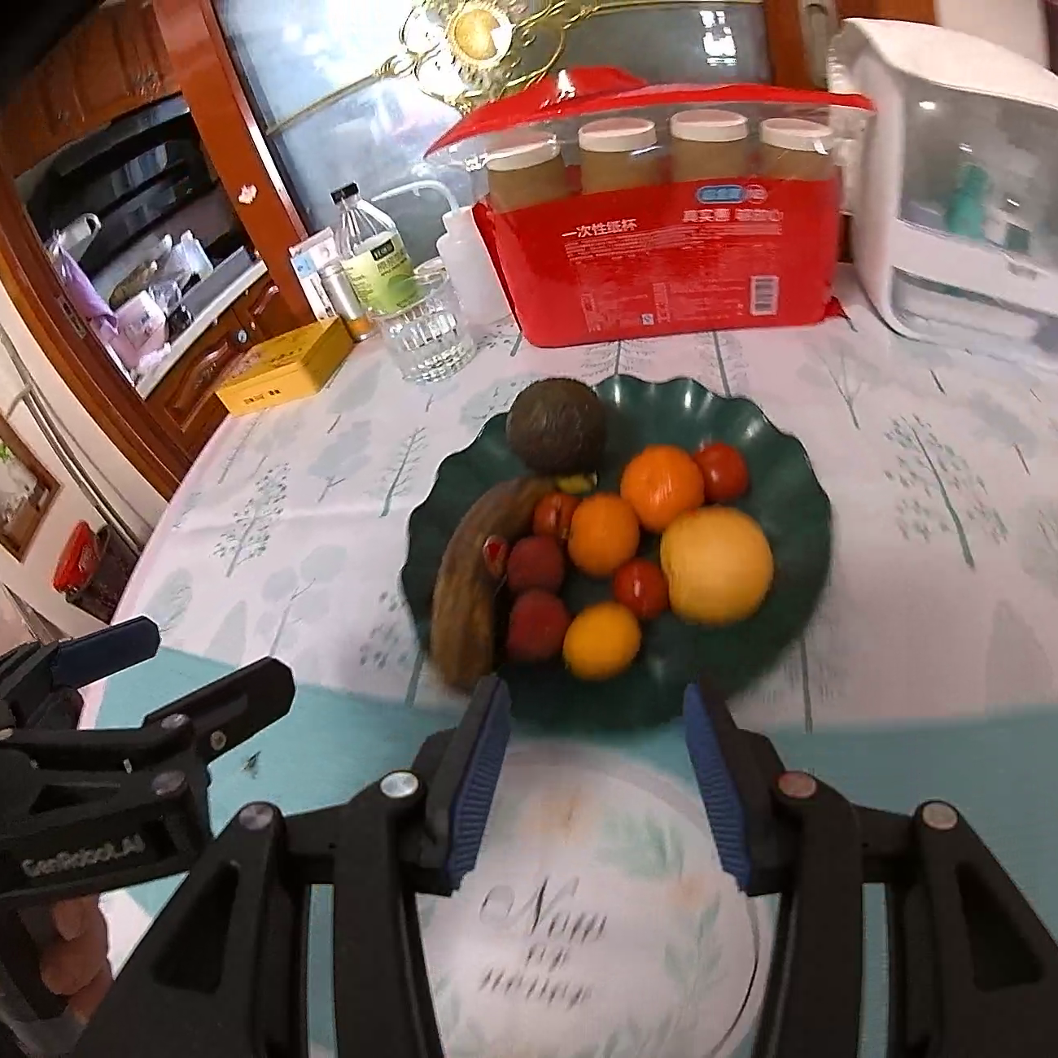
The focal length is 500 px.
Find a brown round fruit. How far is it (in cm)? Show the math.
Location: (537, 622)
Endpoints: (534, 661), (543, 591)
Span in pixels = √((543 - 534)² + (661 - 591)²) = 71 px
Actual span ≈ 3.4 cm
Depth = focal length × actual span / span in pixels = 500 × 3.4 / 71 = 23.9 cm
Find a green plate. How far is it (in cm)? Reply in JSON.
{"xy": [682, 413], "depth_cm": 31.7}
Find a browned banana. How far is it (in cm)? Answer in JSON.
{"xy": [465, 585], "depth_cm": 23.7}
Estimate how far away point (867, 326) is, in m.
0.371
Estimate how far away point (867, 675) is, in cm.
21.7
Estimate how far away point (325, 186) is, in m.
0.437
